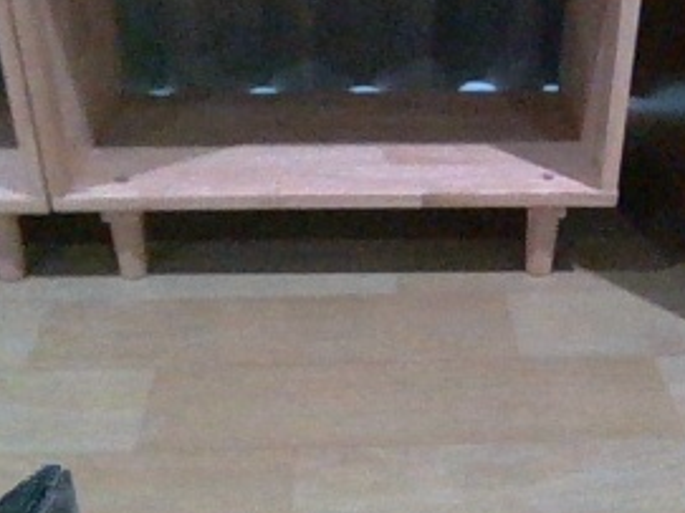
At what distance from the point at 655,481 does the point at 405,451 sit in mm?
221

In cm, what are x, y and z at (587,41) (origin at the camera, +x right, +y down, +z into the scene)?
(26.1, -22.8, 106.1)

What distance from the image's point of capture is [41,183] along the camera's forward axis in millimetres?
1080

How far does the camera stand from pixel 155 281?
116.8 centimetres

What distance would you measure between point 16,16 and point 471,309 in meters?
0.547

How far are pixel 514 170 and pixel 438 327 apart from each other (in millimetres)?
219

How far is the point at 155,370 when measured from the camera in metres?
1.021

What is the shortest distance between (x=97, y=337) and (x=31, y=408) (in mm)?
124

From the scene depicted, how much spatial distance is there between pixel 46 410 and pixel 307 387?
24.8 cm

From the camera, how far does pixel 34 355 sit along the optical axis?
104.8 cm

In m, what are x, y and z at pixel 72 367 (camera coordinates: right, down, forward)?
(-0.271, 0.112, 1.026)

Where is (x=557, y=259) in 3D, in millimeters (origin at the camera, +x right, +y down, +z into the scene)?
(255, 3, 1182)

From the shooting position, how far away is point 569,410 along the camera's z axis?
0.947m

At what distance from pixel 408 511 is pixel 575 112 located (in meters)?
0.572

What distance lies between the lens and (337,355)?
3.407ft

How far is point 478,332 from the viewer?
1060mm

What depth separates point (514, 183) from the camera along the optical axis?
3.701 ft

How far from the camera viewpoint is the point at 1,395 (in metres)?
0.991
